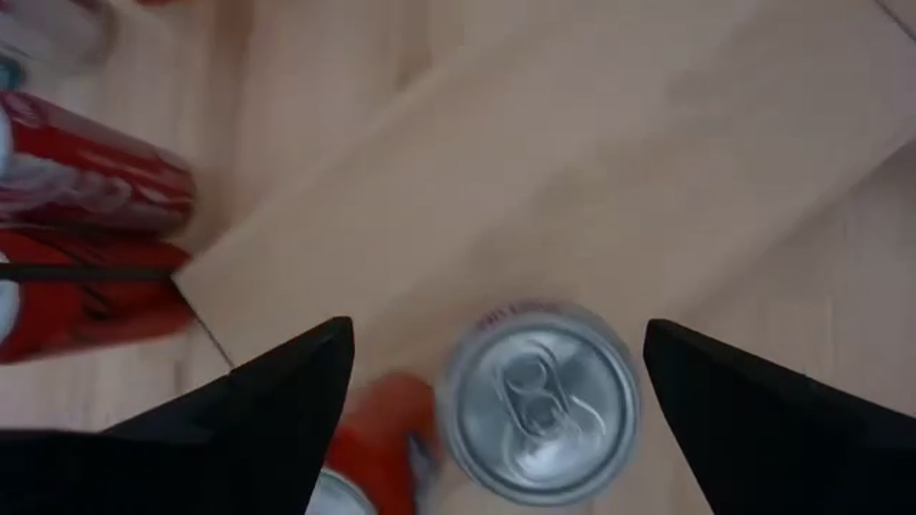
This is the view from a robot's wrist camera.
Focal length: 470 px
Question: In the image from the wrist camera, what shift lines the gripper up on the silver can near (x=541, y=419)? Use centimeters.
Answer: Right by 1.2 cm; down by 3.0 cm

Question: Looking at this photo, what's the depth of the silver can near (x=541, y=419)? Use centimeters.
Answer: 12.8 cm

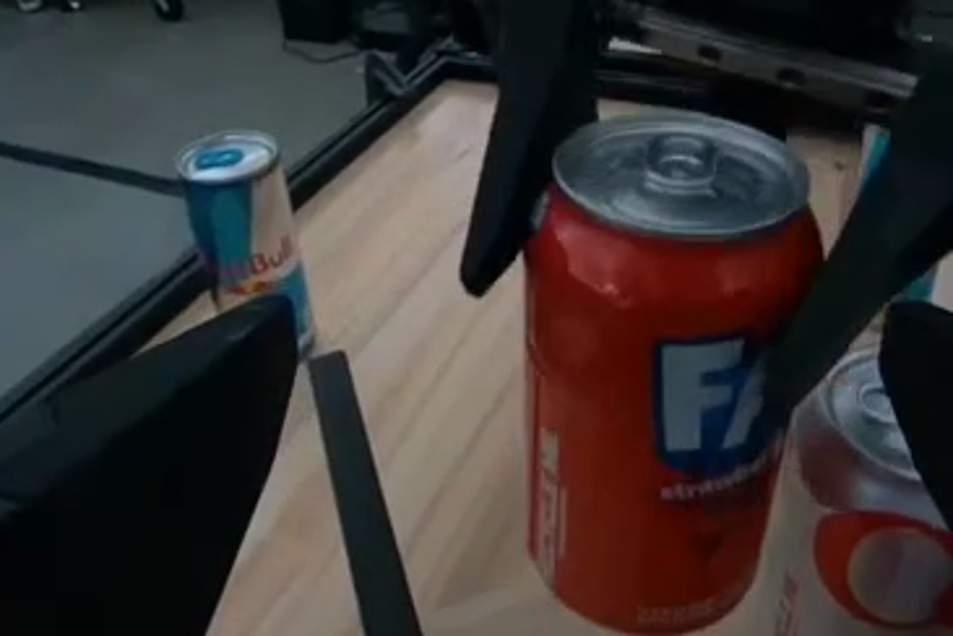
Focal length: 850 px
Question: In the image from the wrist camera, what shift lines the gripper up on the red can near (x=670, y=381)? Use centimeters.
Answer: Right by 2.0 cm; down by 3.8 cm

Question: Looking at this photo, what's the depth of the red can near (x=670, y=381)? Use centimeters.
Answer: 17.0 cm

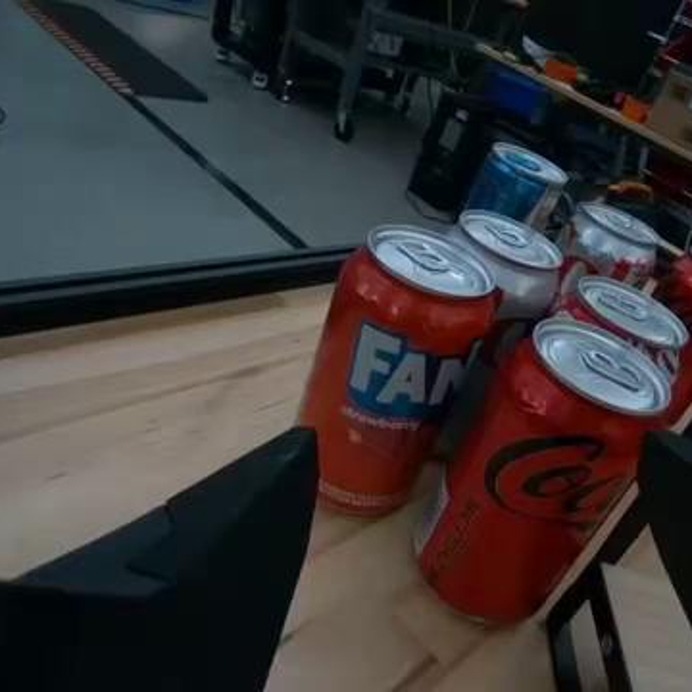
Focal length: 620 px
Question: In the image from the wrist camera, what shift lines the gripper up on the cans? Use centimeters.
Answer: Right by 3.2 cm; down by 5.6 cm

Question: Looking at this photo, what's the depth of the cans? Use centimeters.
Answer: 21.9 cm

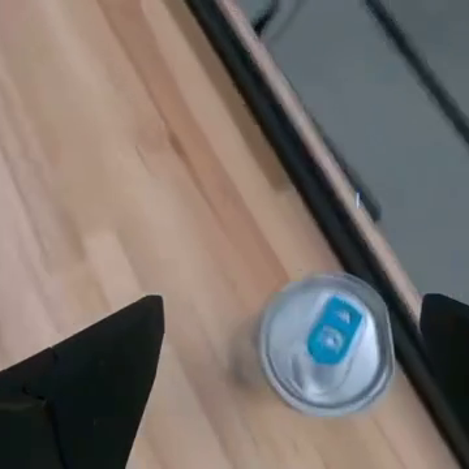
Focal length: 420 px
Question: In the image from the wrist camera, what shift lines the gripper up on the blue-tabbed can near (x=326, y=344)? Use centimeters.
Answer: Right by 1.5 cm; down by 3.8 cm

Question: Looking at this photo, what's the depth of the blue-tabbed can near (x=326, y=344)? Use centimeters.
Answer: 15.9 cm

